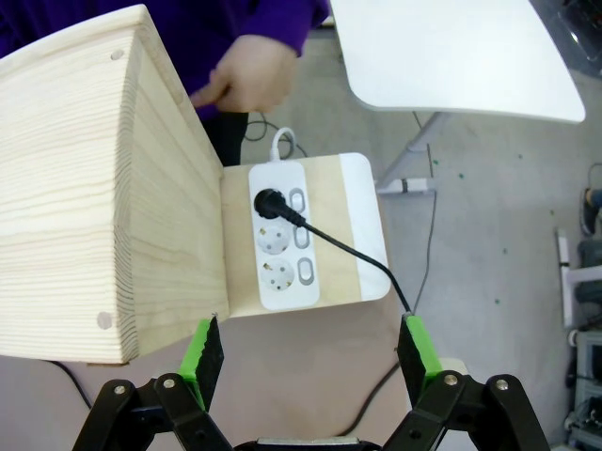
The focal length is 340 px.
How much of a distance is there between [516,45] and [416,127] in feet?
3.01

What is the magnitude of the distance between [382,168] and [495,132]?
0.70m

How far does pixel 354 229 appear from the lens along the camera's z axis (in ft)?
1.44

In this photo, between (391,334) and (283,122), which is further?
(283,122)

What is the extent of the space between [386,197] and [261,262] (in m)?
1.15

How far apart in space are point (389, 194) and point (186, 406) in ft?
4.73

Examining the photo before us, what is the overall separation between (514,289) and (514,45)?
118.0cm

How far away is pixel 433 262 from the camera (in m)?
1.40

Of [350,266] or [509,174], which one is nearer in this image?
[350,266]

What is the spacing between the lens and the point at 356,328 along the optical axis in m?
0.47

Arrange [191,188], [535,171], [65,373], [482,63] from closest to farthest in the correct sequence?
[191,188] → [65,373] → [482,63] → [535,171]

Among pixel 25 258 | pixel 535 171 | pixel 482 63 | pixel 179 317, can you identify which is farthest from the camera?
pixel 535 171

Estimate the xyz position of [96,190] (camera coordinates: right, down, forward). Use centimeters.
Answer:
(-9.7, -2.0, 14.0)

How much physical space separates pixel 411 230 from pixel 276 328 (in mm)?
1099

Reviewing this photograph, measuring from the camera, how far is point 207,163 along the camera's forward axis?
36.3 cm

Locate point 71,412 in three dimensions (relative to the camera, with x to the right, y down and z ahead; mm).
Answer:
(-385, 301, 417)

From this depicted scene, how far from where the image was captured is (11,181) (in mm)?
139

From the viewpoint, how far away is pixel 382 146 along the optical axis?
58.14 inches

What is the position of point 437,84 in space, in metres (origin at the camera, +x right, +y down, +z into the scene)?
(0.254, -0.278, 0.559)

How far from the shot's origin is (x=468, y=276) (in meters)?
1.39

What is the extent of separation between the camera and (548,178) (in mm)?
1508

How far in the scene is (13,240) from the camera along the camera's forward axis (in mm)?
134

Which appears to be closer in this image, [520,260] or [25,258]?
[25,258]
